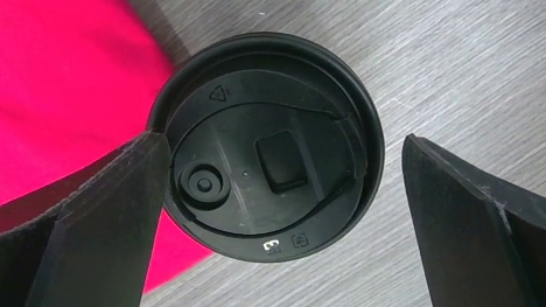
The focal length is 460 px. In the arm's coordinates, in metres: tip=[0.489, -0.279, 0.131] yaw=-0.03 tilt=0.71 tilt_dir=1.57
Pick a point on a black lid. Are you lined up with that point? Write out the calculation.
Black lid: pixel (265, 161)
Where the gripper would land if lowered straight down: (284, 143)
Error right in the image ≈ -0.006 m
Error up in the image ≈ -0.003 m
Image right, in the arm's axes = (cos(yaw), sin(yaw)) = (cos(-0.03), sin(-0.03)) = (1.000, -0.030)
Image up, in the arm's axes = (-sin(yaw), cos(yaw)) = (0.030, 1.000)
Move = error right × image right + error up × image up = -0.006 × (1.000, -0.030) + (-0.003) × (0.030, 1.000) = (-0.006, -0.003) m
Target = tip + move = (0.489, -0.279) + (-0.006, -0.003) = (0.483, -0.282) m
Length of the move = √((-0.006)² + (-0.003)²) = 0.007 m
Lined up (within 0.02 m)? 0.007 < 0.02, so yes
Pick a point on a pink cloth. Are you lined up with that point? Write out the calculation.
Pink cloth: pixel (26, 62)
Where the gripper would land if lowered straight down: (284, 143)
Error right in the image ≈ -0.134 m
Error up in the image ≈ 0.017 m
Image right, in the arm's axes = (cos(yaw), sin(yaw)) = (cos(-0.03), sin(-0.03)) = (1.000, -0.030)
Image up, in the arm's axes = (-sin(yaw), cos(yaw)) = (0.030, 1.000)
Move = error right × image right + error up × image up = -0.134 × (1.000, -0.030) + 0.017 × (0.030, 1.000) = (-0.133, 0.021) m
Target = tip + move = (0.489, -0.279) + (-0.133, 0.021) = (0.356, -0.258) m
Length of the move = √((-0.133)² + 0.021²) = 0.135 m
Lined up (within 0.02 m)? 0.135 ≥ 0.02, so no
